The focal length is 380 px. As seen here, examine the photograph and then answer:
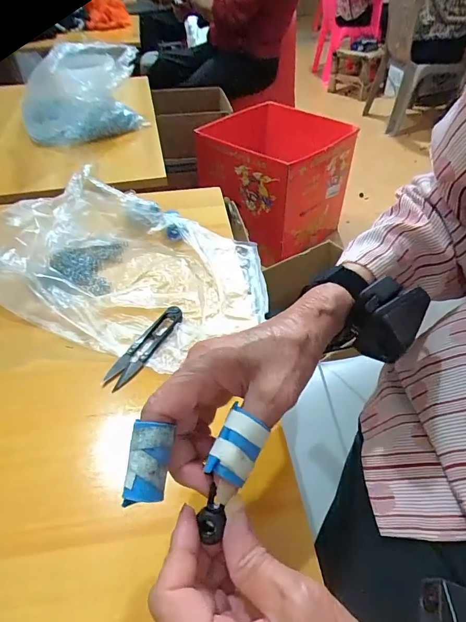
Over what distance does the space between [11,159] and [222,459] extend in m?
0.641

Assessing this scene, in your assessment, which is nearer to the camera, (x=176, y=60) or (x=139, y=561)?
(x=139, y=561)

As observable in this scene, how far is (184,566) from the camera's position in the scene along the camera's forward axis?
176 mm

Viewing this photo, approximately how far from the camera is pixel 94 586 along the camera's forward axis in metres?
0.235

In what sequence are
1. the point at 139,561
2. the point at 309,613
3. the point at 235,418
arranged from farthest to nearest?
the point at 139,561, the point at 235,418, the point at 309,613

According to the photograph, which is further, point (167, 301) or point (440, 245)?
point (167, 301)

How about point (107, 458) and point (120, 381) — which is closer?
point (107, 458)

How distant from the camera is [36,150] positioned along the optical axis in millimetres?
664

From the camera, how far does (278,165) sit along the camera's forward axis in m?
1.000

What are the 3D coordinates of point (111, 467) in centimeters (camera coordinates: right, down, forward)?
(-9.2, 11.8, 28.6)

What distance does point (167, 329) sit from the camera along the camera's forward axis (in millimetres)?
373

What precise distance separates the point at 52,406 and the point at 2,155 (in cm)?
49.3

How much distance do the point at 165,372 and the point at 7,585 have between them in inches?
6.89

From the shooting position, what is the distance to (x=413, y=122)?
245.1 centimetres

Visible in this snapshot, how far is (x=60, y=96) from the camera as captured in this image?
696mm

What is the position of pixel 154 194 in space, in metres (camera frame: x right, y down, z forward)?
(-0.117, -0.172, 0.561)

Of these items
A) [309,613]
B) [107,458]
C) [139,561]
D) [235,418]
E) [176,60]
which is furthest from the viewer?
[176,60]

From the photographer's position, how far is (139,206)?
47.2 centimetres

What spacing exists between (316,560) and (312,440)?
18.7 centimetres

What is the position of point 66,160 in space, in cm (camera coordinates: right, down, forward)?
(-28.3, -25.5, 64.4)

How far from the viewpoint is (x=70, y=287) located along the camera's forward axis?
0.375m

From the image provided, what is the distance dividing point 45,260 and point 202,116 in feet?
3.208

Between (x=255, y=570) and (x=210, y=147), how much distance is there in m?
1.036
